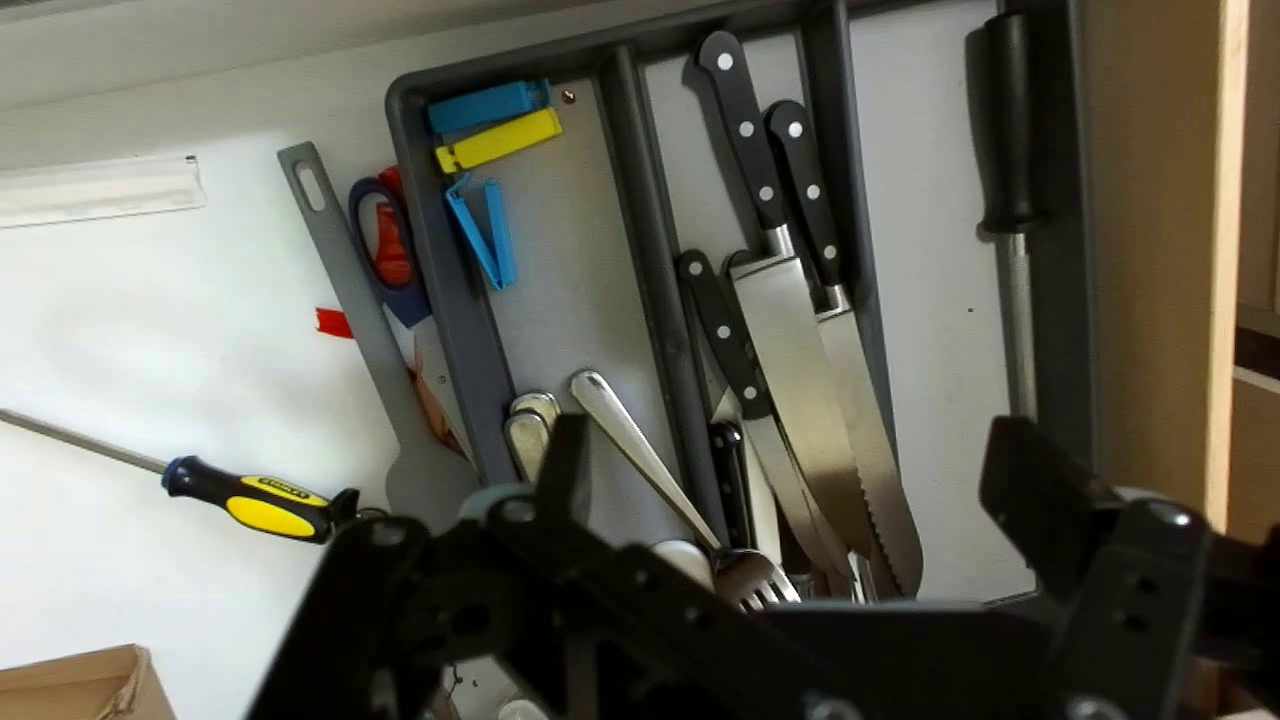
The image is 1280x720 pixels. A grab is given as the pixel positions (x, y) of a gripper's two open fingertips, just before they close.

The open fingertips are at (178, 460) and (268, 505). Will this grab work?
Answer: No

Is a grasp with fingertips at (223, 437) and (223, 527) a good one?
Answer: Yes

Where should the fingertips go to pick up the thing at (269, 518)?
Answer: [[240, 449], [271, 539]]

